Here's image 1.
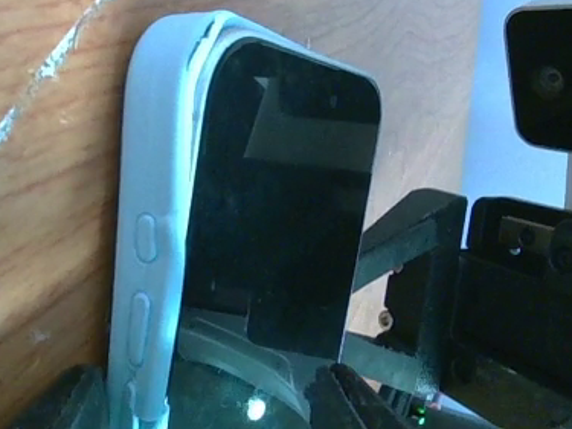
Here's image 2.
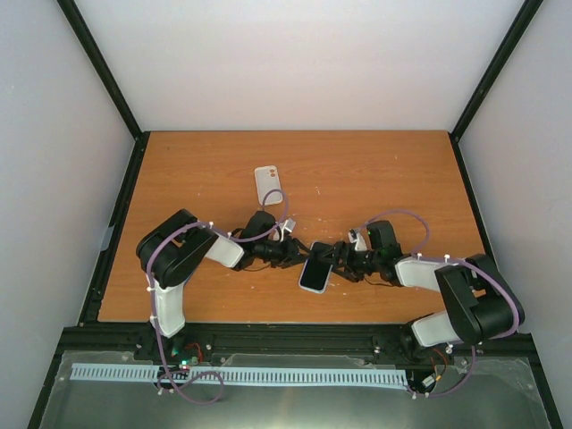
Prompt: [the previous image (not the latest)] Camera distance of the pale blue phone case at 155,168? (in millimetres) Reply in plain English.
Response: The scene depth at the pale blue phone case at 155,168 is 88 mm.

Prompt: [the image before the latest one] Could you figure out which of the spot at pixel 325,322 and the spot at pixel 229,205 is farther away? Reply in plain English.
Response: As for the spot at pixel 325,322 and the spot at pixel 229,205, the farther away is the spot at pixel 325,322.

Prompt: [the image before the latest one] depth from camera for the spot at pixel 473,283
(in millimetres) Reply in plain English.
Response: The spot at pixel 473,283 has a depth from the camera of 205 mm.

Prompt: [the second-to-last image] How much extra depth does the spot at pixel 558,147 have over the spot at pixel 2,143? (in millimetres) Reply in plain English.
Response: The depth gap between the spot at pixel 2,143 and the farther spot at pixel 558,147 is 112 mm.

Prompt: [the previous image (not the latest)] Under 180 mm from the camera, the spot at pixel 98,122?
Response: yes

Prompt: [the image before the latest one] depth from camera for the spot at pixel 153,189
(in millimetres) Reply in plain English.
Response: Looking through the camera, the spot at pixel 153,189 is about 88 mm away.

